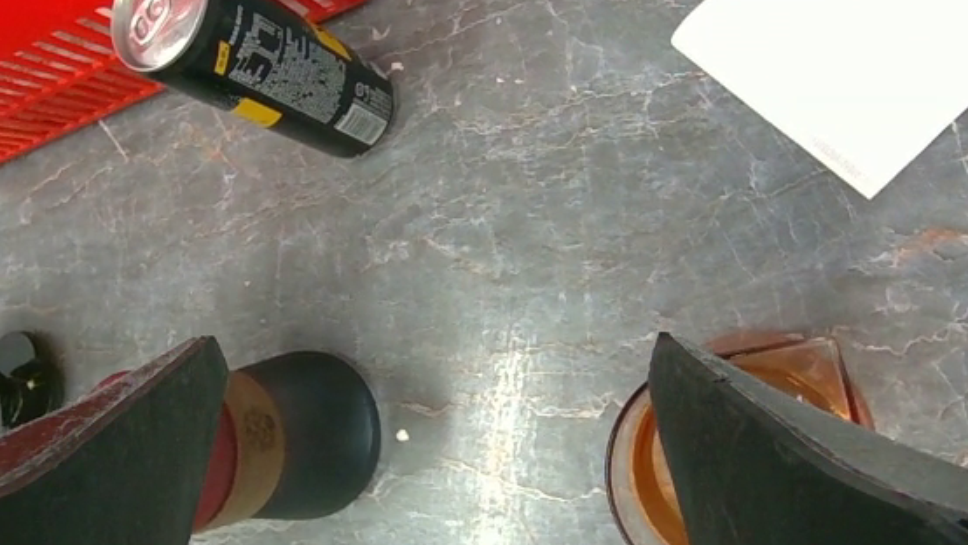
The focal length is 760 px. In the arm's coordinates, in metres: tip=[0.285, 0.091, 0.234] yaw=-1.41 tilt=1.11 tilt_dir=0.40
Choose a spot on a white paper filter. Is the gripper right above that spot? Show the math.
White paper filter: pixel (888, 37)
Where the gripper would land: (647, 373)
Offset right in the picture ≈ 0.110 m
Offset up in the picture ≈ 0.139 m
Picture right, in the arm's axes = (cos(yaw), sin(yaw)) = (cos(-1.41), sin(-1.41)) = (0.160, -0.987)
Picture up, in the arm's axes = (-sin(yaw), cos(yaw)) = (0.987, 0.160)
Move = offset right · picture right + offset up · picture up = 0.110 · (0.160, -0.987) + 0.139 · (0.987, 0.160) = (0.155, -0.086) m
New position = tip + move = (0.285, 0.091) + (0.155, -0.086) = (0.440, 0.005) m
Length of the move = √(0.155² + (-0.086)²) = 0.177 m
Lined up (within 0.02 m)? 0.177 ≥ 0.02, so no
